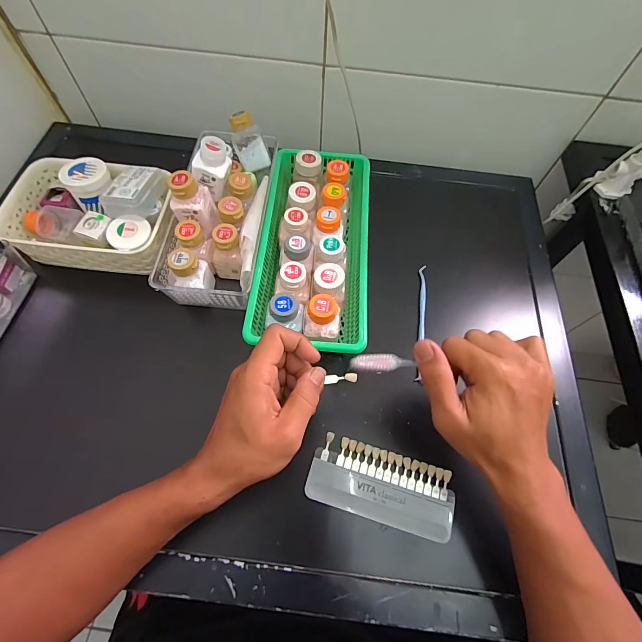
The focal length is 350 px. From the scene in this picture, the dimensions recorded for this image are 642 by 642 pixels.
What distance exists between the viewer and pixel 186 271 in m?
0.387

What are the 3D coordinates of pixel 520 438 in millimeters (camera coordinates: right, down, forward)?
(156, 92, 272)

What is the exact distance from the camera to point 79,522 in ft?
0.919

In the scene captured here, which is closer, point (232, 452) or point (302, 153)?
point (232, 452)

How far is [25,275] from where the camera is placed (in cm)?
45.0

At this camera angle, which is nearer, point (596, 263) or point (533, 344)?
point (533, 344)

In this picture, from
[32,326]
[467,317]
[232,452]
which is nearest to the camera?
[232,452]

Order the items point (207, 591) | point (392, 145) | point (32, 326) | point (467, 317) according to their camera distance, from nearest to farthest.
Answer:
point (207, 591) → point (32, 326) → point (392, 145) → point (467, 317)

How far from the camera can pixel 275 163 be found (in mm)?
477

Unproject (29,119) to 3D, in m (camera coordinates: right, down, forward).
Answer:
(-0.484, -0.334, 0.577)

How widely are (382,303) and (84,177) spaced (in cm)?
66.0

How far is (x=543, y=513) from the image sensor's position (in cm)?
26.9

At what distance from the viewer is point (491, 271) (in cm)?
77.9

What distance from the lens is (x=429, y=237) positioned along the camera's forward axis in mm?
830

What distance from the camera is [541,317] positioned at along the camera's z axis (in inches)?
18.24

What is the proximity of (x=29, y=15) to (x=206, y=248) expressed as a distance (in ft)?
1.454

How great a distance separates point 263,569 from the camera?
1.063ft

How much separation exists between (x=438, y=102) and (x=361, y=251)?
32.1 cm

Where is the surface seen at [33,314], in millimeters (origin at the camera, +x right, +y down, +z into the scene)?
(-366, -9, 443)

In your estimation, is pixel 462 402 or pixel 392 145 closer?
pixel 462 402

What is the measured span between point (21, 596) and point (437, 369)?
13.97 inches

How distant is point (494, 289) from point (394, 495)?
1.938 feet

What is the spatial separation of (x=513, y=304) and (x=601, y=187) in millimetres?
314
